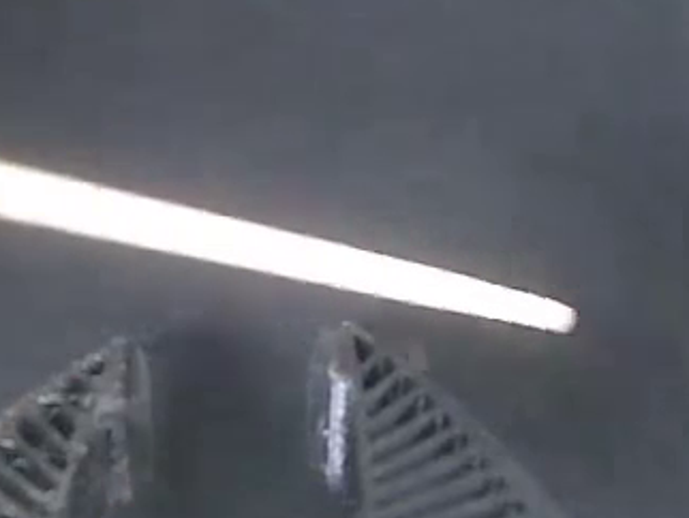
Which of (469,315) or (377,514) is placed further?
(469,315)

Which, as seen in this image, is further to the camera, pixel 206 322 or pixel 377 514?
pixel 206 322

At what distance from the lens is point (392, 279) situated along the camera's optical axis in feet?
0.48

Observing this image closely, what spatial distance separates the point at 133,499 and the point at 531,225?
0.239 feet

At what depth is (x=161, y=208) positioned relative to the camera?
13.8cm

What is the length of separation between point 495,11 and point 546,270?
4.1cm

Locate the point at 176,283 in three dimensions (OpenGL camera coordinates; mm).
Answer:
(-24, -4, -138)

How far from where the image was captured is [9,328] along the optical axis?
13.1 cm

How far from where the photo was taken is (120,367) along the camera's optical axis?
117mm

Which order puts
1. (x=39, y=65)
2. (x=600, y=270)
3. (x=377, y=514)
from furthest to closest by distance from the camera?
(x=600, y=270), (x=39, y=65), (x=377, y=514)

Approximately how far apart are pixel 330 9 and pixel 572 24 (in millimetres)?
40

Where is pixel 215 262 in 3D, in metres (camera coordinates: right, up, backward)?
(-0.019, 0.000, -0.140)

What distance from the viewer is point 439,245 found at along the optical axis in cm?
15.0

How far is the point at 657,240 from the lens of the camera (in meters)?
0.16

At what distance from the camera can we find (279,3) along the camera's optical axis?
0.14m

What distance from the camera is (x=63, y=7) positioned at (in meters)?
0.14

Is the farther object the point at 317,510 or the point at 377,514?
the point at 317,510

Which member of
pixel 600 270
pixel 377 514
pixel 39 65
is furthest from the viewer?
pixel 600 270

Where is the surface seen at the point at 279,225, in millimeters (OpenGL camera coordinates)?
(-10, 5, -143)

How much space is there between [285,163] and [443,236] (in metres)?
0.03

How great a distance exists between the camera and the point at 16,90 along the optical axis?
0.435ft

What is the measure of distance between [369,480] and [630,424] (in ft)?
0.23
